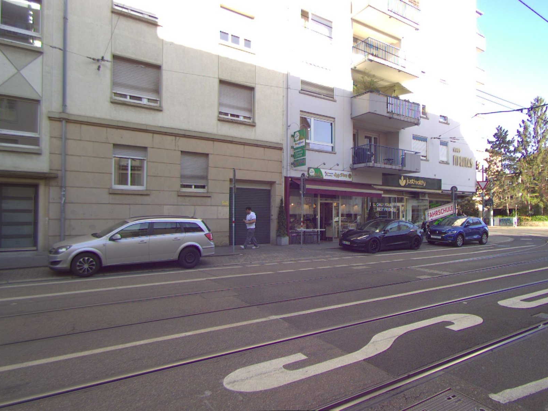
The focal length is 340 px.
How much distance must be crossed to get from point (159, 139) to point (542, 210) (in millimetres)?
70234

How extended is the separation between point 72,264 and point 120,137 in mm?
5740

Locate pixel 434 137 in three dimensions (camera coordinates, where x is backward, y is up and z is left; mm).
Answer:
(-22950, 4585, -11242)

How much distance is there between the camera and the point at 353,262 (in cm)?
1020

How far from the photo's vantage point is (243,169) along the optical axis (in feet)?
51.4

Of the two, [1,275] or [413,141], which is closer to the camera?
[1,275]

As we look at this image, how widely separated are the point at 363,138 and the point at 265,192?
27.4 feet

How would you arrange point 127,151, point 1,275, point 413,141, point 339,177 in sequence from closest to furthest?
point 1,275, point 127,151, point 339,177, point 413,141

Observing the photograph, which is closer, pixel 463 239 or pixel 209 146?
pixel 209 146

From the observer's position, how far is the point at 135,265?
10.3 metres

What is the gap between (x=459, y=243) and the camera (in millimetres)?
17378

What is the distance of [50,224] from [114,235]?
424 centimetres

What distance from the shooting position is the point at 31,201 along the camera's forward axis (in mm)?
12263

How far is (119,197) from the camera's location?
1312 centimetres

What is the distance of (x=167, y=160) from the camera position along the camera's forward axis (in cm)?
1398

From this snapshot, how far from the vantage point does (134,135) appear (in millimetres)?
13419

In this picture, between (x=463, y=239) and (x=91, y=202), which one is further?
(x=463, y=239)

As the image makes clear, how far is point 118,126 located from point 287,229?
27.5 feet

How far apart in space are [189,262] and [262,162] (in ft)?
22.9

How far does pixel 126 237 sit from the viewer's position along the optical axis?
9.61 metres

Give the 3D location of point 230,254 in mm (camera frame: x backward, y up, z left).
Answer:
(-12713, -1762, 1612)

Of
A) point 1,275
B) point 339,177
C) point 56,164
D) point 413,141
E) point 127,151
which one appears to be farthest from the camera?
point 413,141

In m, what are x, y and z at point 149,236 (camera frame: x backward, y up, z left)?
(-9.93, -0.85, 3.54)
